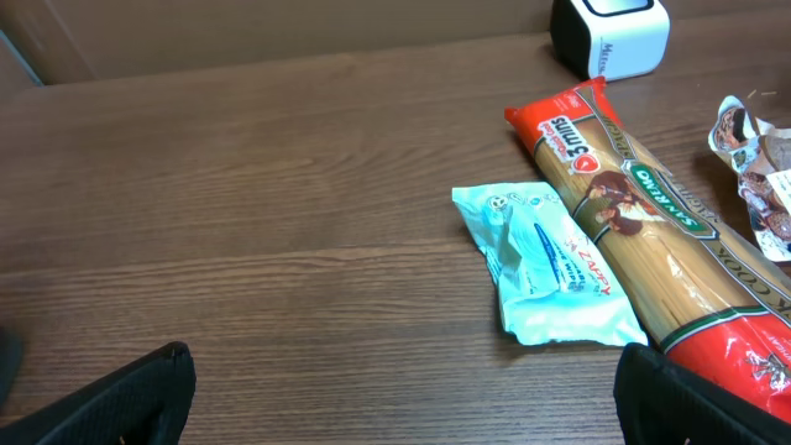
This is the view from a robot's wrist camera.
left or right of the gripper, the snack bag at (757, 152)?
(a) right
(b) left
(a)
How far is the teal packet at (564, 300) from my fingertips?
(a) 34.2 cm
(b) 17.1 cm
(c) 8.5 cm
(d) 4.3 cm
(b)
how far do I still have to push forward to be even with the snack bag at (757, 152)
(a) 20.7 cm
(b) 45.0 cm
(a)
